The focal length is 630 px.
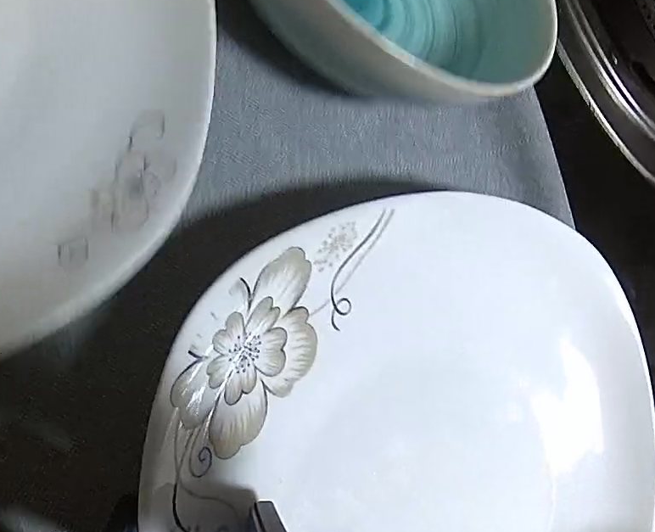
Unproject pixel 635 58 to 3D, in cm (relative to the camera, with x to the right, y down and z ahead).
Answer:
(16.1, -11.0, 28.7)

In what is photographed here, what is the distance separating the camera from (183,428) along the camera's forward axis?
14.1 centimetres

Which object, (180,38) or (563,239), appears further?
(563,239)

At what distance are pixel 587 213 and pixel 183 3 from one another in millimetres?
195

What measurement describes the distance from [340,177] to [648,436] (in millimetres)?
159

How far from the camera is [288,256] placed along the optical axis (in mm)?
161

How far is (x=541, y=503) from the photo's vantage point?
0.219 metres

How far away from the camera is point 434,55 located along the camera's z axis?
21.8cm

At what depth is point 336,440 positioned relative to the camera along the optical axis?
17.7cm

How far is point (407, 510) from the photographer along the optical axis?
7.39 inches

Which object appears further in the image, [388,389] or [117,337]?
[388,389]

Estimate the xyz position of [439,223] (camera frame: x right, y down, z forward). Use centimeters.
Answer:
(3.3, -1.3, 18.4)

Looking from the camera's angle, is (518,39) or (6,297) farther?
(518,39)

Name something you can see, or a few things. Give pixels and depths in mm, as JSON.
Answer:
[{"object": "stove burner", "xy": [648, 25], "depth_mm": 272}, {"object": "grey mat", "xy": [375, 146], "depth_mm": 203}]

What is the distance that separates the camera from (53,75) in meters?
0.138

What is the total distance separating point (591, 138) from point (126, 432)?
9.42 inches

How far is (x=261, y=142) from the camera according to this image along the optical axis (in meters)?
0.183

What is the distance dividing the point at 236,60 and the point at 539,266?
0.114 m
